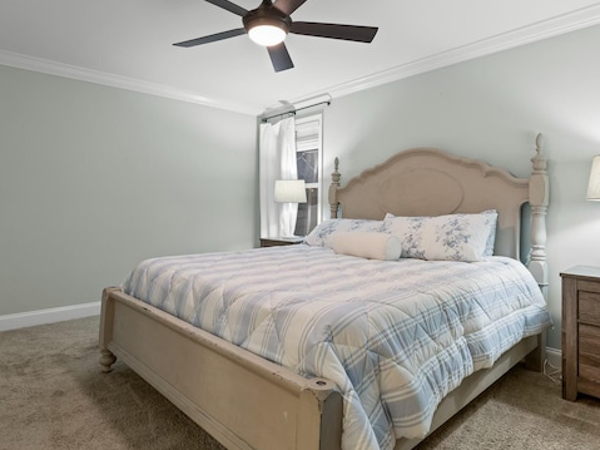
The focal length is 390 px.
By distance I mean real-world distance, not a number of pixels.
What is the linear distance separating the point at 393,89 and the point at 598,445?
9.91 feet

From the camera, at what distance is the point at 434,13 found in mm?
2538

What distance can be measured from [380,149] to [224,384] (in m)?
2.86

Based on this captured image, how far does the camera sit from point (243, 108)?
4.90 metres

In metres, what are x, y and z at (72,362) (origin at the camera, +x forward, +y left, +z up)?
(2.72, 1.54, -0.93)

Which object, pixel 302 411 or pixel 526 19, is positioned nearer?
pixel 302 411

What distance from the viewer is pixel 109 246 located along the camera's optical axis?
157 inches

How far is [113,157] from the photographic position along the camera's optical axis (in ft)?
13.0

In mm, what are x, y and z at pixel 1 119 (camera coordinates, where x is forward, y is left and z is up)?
(3380, 2566, 911)

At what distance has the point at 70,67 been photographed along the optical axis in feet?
11.9

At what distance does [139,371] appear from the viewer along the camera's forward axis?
7.10 feet

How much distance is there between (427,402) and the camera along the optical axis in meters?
1.37

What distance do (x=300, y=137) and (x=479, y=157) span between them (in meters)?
2.25

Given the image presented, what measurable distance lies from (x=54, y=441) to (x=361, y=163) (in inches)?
127

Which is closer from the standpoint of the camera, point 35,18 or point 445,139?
point 35,18

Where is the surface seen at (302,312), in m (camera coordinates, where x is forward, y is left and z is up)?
(1.41, -0.01, -0.31)

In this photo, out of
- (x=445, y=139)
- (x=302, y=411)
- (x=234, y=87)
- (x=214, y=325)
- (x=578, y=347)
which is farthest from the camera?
(x=234, y=87)

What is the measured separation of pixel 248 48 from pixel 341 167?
160 centimetres

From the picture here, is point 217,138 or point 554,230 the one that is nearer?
point 554,230

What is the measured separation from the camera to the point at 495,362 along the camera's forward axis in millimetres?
2087

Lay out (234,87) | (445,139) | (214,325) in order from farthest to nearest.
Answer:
(234,87), (445,139), (214,325)

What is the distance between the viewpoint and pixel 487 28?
2.73m

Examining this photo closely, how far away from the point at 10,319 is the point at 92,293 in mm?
655
